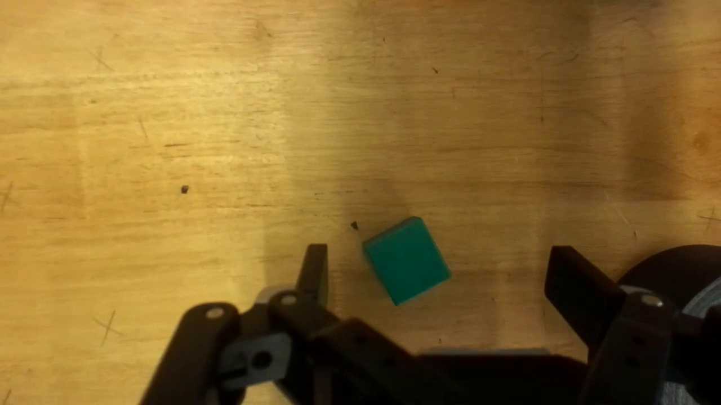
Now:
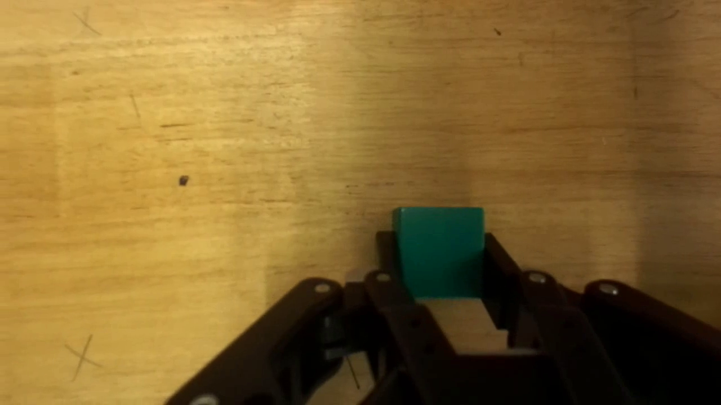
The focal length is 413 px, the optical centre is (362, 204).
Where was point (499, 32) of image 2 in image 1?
[436, 71]
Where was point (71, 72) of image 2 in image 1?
[89, 101]
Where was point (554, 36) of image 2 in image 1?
[480, 74]
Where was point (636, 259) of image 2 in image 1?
[538, 249]
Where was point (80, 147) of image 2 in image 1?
[99, 162]
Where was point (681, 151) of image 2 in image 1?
[575, 166]
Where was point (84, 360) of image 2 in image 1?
[110, 330]
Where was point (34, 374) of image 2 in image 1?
[70, 341]
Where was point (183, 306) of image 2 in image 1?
[187, 288]
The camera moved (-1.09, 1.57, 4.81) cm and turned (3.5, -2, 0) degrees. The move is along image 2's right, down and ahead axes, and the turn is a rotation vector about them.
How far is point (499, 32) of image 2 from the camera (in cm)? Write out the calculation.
Match in image 1: (436, 71)
Lens distortion: small
Corrected for the turn = (436, 71) rotated by (-3.5, 2, 0) degrees = (450, 98)
Shift in y = 98 - 32 = 66 px
Pixels from centre = 98 - 204 = -106 px
Depth = (focal length × move down - pixels from centre × move ahead) / shift = (413 × 1.57 - (-106) × 4.81) / 66 = (648.41 - (-509.86)) / 66 = 1158.27 / 66 = 17.5 cm
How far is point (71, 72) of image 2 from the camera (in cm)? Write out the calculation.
Match in image 1: (89, 101)
Lens distortion: small
Corrected for the turn = (89, 101) rotated by (-3.5, 2, 0) degrees = (113, 129)
Shift in y = 129 - 72 = 57 px
Pixels from centre = 129 - 204 = -75 px
Depth = (focal length × move down - pixels from centre × move ahead) / shift = (413 × 1.57 - (-75) × 4.81) / 57 = (648.41 - (-360.75)) / 57 = 1009.16 / 57 = 17.7 cm
